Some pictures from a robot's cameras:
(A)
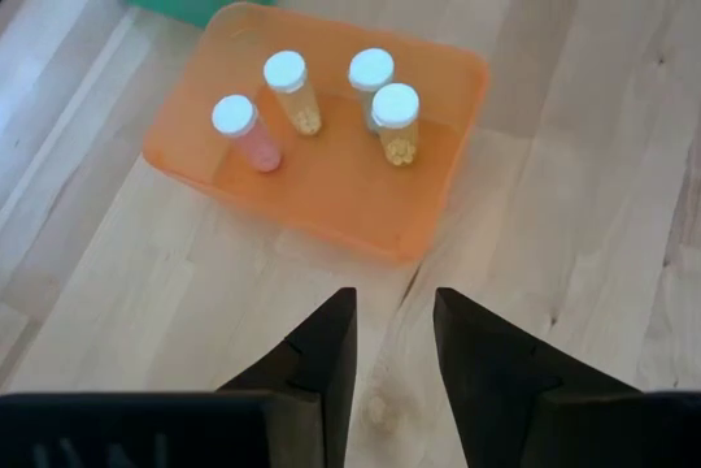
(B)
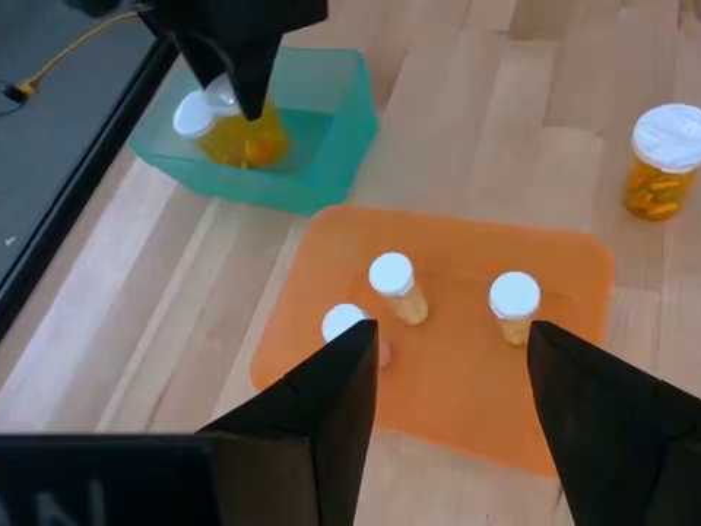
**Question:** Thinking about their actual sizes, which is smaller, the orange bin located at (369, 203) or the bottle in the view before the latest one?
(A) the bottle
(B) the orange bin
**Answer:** A

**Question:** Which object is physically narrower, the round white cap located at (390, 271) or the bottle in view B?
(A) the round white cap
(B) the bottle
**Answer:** A

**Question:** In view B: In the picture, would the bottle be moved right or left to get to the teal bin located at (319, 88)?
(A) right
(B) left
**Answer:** B

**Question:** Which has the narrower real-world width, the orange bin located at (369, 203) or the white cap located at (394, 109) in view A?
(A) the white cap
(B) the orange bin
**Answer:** A

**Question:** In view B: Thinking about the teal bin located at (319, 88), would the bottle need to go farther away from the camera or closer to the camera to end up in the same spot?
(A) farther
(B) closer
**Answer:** A

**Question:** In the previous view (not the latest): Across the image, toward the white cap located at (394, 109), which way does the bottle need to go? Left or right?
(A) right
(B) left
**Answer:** A

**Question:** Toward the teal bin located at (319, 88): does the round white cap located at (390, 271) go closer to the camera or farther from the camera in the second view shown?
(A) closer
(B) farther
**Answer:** B

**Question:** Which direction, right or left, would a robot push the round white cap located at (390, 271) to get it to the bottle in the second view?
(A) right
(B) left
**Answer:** A

